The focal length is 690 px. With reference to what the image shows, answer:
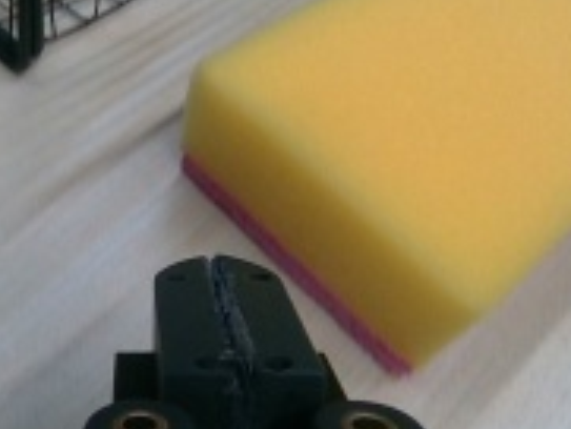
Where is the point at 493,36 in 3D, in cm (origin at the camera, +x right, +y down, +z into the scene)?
(4.4, -3.8, 16.4)

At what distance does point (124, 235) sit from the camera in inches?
5.72

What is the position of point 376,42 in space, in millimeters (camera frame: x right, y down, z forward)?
(18, -36, 154)

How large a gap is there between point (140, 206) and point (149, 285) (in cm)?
2.0

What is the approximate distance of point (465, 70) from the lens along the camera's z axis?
0.509ft

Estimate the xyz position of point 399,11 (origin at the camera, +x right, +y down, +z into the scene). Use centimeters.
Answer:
(2.4, -4.4, 16.2)

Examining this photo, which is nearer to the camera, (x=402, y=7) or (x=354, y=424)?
(x=354, y=424)

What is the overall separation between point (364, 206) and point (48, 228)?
0.07 m

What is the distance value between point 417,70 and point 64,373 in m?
0.10

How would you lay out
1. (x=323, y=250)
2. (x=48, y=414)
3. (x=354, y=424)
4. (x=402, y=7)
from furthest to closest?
(x=402, y=7) → (x=323, y=250) → (x=48, y=414) → (x=354, y=424)

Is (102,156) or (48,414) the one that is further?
(102,156)

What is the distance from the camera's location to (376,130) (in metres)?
0.14

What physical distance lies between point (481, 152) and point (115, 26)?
9.7 centimetres

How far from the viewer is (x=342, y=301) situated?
0.469 feet

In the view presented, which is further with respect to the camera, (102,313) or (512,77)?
(512,77)

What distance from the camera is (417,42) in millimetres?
157

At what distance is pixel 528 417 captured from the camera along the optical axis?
14.5cm

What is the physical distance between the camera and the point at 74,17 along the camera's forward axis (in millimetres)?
177

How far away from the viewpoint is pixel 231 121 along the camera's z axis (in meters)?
0.14

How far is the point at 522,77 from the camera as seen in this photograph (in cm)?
15.8

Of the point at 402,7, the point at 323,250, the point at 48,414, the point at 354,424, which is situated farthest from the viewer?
the point at 402,7

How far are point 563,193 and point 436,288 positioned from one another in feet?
0.12

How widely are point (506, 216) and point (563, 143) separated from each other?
0.082 feet
